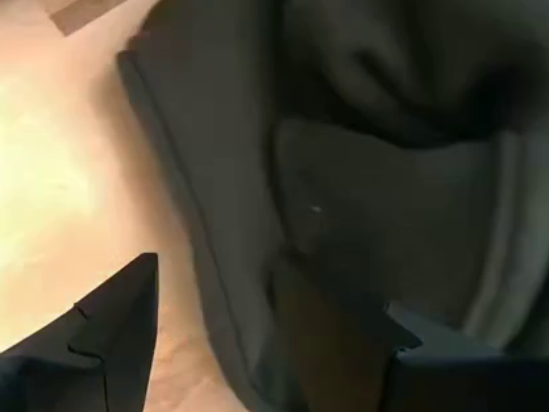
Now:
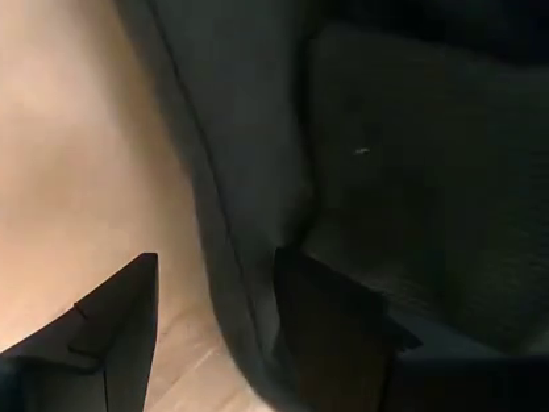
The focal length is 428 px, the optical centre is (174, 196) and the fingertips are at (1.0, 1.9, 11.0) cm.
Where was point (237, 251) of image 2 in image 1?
[226, 290]
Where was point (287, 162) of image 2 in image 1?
[266, 216]
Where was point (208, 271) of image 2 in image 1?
[203, 308]
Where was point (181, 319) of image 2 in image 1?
[181, 348]
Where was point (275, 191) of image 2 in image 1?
[257, 240]
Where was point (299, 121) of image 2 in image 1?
[274, 183]
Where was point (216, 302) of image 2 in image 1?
[210, 331]
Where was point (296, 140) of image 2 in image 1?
[272, 198]
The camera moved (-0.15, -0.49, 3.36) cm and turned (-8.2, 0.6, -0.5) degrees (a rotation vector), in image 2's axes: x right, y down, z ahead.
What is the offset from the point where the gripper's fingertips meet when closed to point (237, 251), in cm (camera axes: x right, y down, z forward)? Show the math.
Match in image 1: (226, 290)
Lens distortion: small
With the camera's turn undone = (226, 290) rotated by (8.2, -0.6, 0.5) degrees = (220, 228)
Shift in y = 228 - 251 = -23 px
Pixels from centre = 228 - 196 = 32 px
Depth = (focal length * move down - pixels from centre * move ahead) / shift = (428 * (-0.49) - 32 * 3.36) / (-23) = (-209.72 - 107.52) / (-23) = -317.24 / (-23) = 13.8 cm
Right of the camera = (x - centre x) * depth / focal length = (237 - 174) * 13.8 / 428 = 2.0 cm
Down from the camera = (y - centre y) * depth / focal length = (251 - 196) * 13.8 / 428 = 1.8 cm
From the fingertips = (right, down, depth) - fingertips = (2.0, 1.8, 13.8) - (1.0, 1.9, 11.0) = (1.0, -0.1, 2.8) cm
Between the fingers? no
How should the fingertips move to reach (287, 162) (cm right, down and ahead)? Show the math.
Match in image 1: (266, 216)
Lens distortion: small
With the camera's turn undone = (266, 216) rotated by (8.2, -0.6, 0.5) degrees = (262, 155)
Shift in x = 262 - 287 = -25 px
Pixels from centre = 262 - 174 = 88 px
Depth = (focal length * move right - pixels from centre * move ahead) / shift = (428 * (-0.15) - 88 * 3.36) / (-25) = (-64.2 - 295.68) / (-25) = -359.88 / (-25) = 14.4 cm
Right of the camera = (x - centre x) * depth / focal length = (287 - 174) * 14.4 / 428 = 3.8 cm
Down from the camera = (y - centre y) * depth / focal length = (162 - 196) * 14.4 / 428 = -1.1 cm
From the fingertips = (right, down, depth) - fingertips = (3.8, -1.1, 14.4) - (1.0, 1.9, 11.0) = (2.8, -3.0, 3.4) cm
Between the fingers? no
